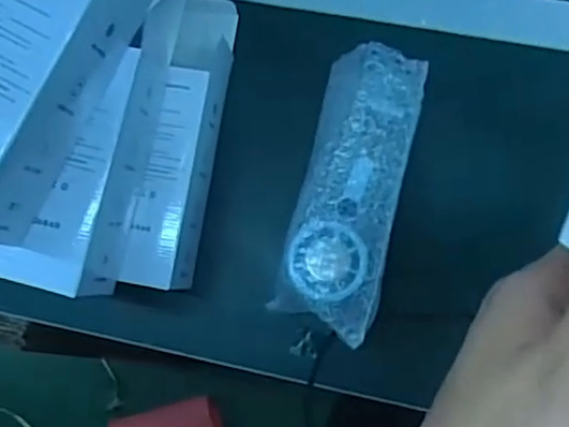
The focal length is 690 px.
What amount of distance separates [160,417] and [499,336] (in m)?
1.141

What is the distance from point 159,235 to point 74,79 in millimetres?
145

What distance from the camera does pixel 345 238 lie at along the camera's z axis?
490mm

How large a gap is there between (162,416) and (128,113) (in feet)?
3.028

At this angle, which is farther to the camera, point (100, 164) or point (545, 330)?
point (100, 164)

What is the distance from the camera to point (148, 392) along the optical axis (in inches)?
49.43

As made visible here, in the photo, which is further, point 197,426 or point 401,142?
point 197,426

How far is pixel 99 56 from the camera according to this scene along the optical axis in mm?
406

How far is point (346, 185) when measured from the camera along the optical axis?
0.489m

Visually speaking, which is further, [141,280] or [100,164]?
[141,280]

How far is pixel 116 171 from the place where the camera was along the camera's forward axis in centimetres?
45.2

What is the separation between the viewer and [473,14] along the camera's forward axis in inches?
21.92

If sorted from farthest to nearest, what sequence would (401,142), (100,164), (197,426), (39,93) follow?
(197,426)
(401,142)
(100,164)
(39,93)

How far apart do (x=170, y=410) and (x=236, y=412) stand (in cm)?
12.5

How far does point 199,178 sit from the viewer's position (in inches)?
20.61

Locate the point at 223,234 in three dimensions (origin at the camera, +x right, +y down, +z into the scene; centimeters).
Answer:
(-5.2, 1.8, 58.9)

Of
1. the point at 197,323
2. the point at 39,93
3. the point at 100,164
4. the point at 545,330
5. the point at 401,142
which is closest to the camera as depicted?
the point at 545,330

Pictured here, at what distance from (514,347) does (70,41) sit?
0.287m

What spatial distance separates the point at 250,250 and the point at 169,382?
2.328ft

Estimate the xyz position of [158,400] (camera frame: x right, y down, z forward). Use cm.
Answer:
(-23.0, 34.0, 124.5)

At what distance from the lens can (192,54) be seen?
1.831 ft

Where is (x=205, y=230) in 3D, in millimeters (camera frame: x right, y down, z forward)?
(-67, 14, 578)

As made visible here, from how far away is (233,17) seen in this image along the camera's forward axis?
56.9 cm
